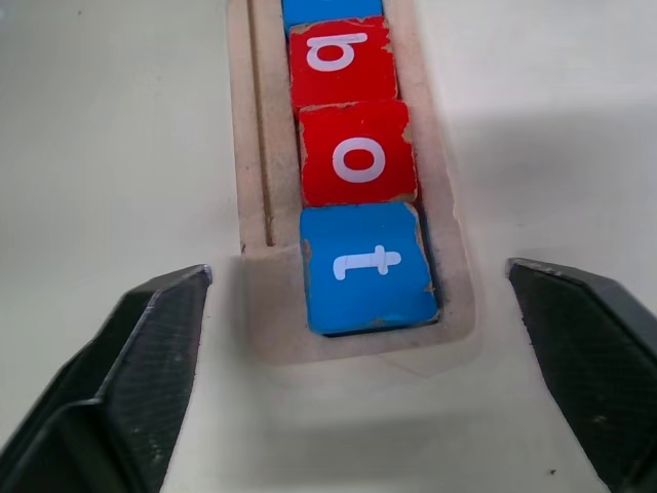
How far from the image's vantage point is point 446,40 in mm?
132

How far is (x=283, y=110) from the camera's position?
12.5 centimetres

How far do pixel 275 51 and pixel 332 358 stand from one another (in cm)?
9.7

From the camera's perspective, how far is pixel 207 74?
0.134m

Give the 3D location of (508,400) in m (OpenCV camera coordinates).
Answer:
(0.046, 0.038, 0.100)

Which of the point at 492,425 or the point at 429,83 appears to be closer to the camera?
the point at 492,425

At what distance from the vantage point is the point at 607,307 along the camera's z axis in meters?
0.067

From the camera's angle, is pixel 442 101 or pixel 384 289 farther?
pixel 442 101

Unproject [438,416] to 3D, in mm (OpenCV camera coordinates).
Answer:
(29, 43, 101)

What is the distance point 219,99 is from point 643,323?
124mm

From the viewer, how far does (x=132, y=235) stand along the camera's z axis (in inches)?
4.76

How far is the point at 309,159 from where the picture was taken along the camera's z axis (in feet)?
0.365

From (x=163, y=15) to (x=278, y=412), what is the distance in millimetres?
138

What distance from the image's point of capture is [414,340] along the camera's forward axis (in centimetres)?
10.5

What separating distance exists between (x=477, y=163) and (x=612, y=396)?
0.240ft

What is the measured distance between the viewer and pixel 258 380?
0.347 feet

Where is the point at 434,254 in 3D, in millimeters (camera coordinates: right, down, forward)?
(30, 2, 110)

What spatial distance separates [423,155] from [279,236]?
0.048 meters

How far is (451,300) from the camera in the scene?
10.7 centimetres
